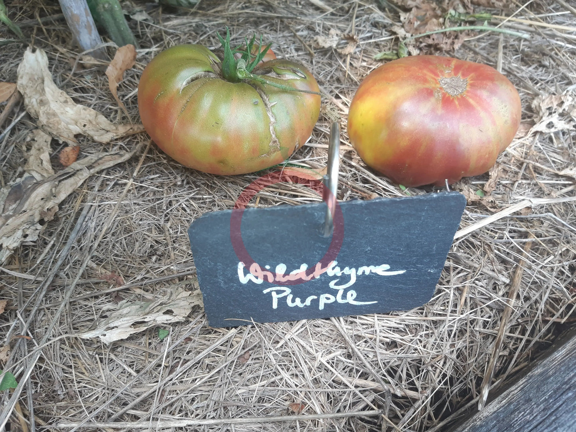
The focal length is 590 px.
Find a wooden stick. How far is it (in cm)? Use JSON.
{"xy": [502, 326], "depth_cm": 28.7}
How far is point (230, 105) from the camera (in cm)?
28.5
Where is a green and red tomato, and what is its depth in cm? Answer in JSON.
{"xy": [226, 107], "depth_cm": 28.5}
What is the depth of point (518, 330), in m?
0.289
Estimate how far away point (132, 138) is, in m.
0.332
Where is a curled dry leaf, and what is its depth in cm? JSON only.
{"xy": [62, 105], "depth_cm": 33.1}
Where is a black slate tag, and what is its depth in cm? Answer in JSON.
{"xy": [317, 263], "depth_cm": 25.1}
